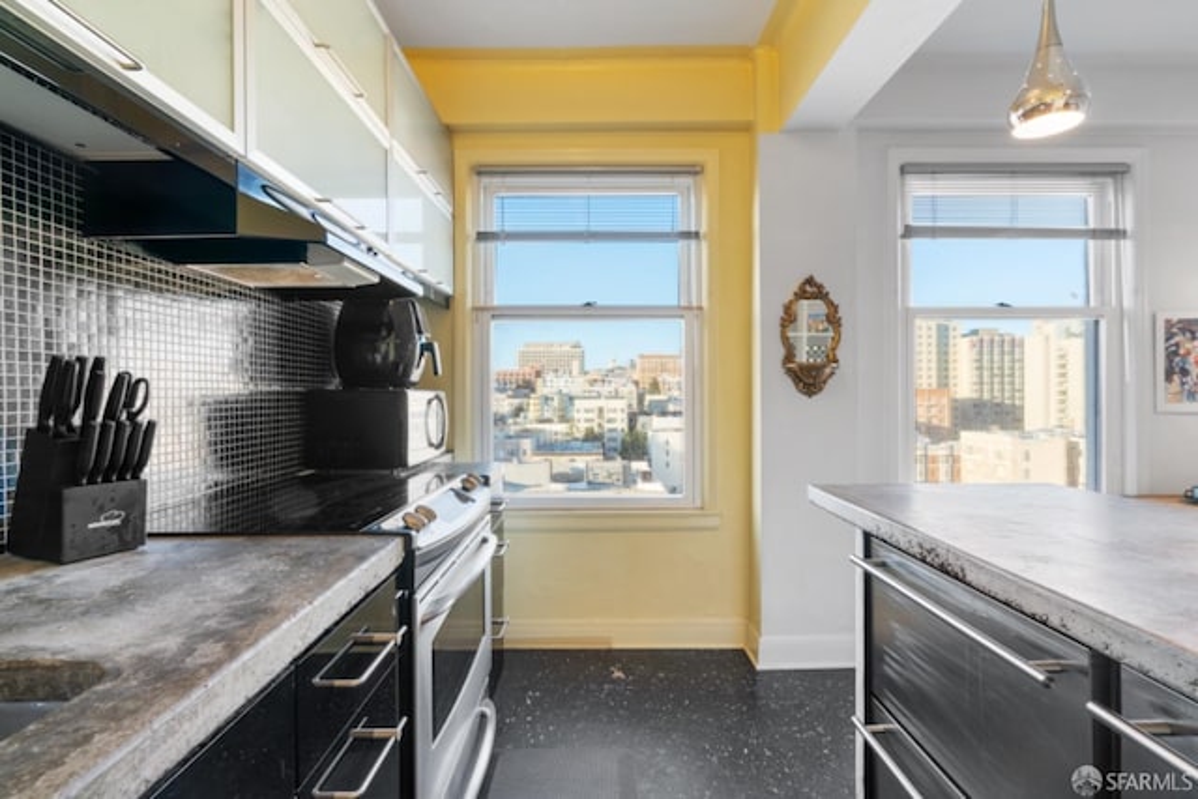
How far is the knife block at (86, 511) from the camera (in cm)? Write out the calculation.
Edge pixels: (13, 496), (147, 496)
Actual size across the line of sight ≈ 22.4 cm
Size in the image = 147 - 13 = 134 px
Focal length ≈ 560 px
Depth = focal length * actual size / size in the image = 560 * 22.4 / 134 = 93.6 cm
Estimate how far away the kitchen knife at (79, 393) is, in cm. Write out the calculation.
Edge pixels: (81, 354), (74, 429)
Actual size across the line of sight ≈ 13.1 cm
Size in the image = sqrt((81 - 74)^2 + (429 - 354)^2) = 75 px
Depth = focal length * actual size / size in the image = 560 * 13.1 / 75 = 97.8 cm
